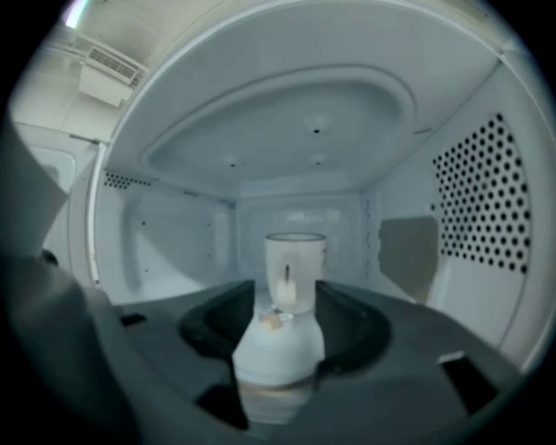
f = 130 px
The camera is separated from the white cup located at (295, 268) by 5.0 in.
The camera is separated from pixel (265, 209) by 11.5 in.
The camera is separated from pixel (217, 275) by 9.6 in.
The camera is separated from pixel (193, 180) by 6.3 in.
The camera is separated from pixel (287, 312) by 5.5 in.
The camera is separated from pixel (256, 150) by 5.1 in.
